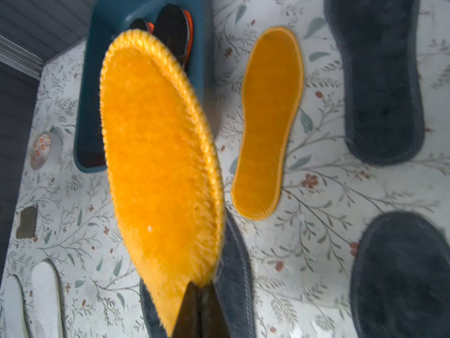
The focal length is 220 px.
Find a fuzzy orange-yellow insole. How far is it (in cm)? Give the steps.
Position in the image: (272, 85)
Edges: (245, 216), (284, 28)
Size in the image = sqrt((284 - 245)**2 + (216 - 28)**2) = 192 px
Actual size ~ 23.7 cm
Distance from the camera = focal length * actual size / size in the image = 220 * 23.7 / 192 = 27.2 cm
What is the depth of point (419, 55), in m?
0.223
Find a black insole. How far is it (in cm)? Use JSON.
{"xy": [371, 1], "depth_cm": 25.1}
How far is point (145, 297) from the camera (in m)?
0.317
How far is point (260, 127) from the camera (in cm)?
28.7
